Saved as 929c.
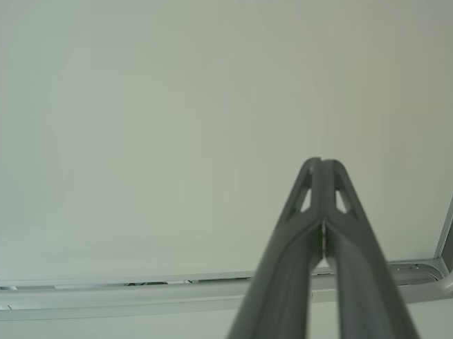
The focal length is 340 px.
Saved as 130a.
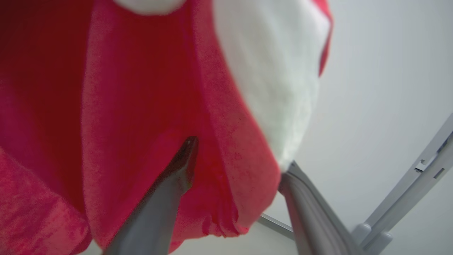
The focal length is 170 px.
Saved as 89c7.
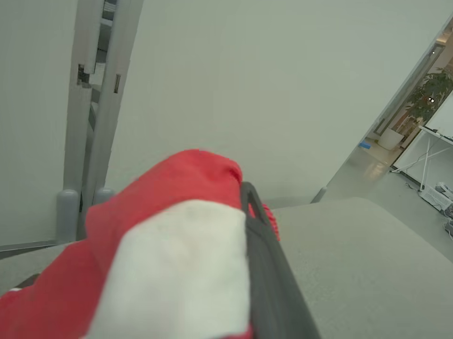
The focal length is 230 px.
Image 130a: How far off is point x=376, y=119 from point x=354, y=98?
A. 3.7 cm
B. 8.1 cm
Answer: B. 8.1 cm
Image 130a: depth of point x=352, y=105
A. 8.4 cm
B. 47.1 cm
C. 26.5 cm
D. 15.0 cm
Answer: B. 47.1 cm
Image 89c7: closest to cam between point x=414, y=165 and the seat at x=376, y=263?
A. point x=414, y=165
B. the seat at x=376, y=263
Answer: B. the seat at x=376, y=263
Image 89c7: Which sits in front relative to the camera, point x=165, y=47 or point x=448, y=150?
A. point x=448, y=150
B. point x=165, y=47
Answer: B. point x=165, y=47
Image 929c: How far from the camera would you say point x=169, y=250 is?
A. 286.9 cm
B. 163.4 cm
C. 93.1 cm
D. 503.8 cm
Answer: C. 93.1 cm
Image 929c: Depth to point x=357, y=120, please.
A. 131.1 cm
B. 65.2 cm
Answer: B. 65.2 cm
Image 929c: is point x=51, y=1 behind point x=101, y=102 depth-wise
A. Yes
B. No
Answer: B. No
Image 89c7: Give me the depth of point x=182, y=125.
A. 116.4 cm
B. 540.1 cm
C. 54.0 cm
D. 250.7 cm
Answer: C. 54.0 cm
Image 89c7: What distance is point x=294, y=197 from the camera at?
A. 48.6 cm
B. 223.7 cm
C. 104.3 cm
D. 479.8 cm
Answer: C. 104.3 cm
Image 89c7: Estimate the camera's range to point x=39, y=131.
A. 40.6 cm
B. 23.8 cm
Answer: A. 40.6 cm
